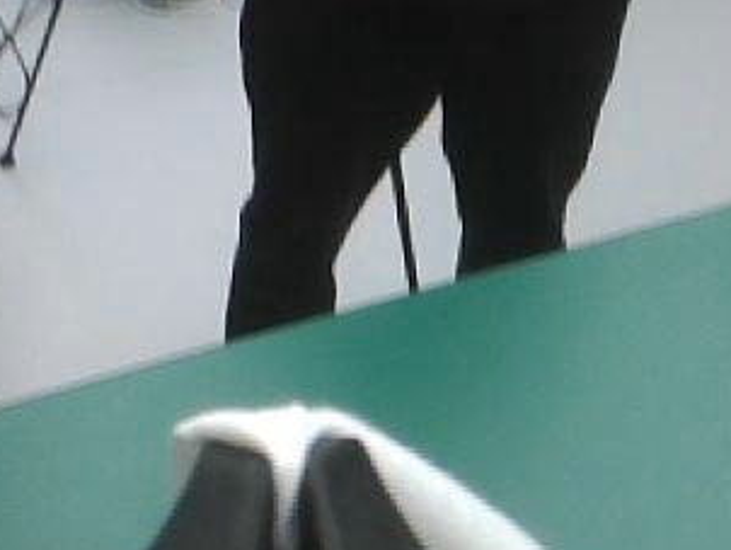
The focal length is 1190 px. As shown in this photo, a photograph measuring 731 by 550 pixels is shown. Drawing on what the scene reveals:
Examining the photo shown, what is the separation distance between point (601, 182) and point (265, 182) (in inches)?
40.94

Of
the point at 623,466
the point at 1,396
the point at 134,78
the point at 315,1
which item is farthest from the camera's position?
the point at 134,78

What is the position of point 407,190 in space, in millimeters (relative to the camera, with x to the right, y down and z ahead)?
(79, -160, 2252)

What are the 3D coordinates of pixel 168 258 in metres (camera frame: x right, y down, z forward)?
(-0.351, -0.030, 2.112)

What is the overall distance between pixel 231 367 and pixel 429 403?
0.458 feet

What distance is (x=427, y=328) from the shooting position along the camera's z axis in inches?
34.71

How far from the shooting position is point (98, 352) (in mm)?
1933

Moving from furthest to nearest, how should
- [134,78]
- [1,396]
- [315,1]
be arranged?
[134,78] > [1,396] > [315,1]

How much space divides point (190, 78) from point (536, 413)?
1864 millimetres

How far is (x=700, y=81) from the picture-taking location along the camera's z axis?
8.452 ft

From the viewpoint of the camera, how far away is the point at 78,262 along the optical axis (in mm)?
2087

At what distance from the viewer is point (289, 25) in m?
1.235

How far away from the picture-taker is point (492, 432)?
2.657 ft

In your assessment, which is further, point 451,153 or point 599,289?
point 451,153

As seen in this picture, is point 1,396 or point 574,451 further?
point 1,396

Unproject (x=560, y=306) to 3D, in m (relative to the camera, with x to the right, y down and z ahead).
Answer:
(0.145, 0.023, 0.909)

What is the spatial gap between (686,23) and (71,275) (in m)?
1.533

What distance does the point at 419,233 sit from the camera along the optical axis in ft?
7.115

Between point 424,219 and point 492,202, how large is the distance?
77.1 centimetres

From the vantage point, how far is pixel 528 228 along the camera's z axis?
1454 millimetres

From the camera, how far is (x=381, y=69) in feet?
4.082

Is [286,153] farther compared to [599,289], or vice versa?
[286,153]

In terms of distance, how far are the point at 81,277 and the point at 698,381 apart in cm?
140.6
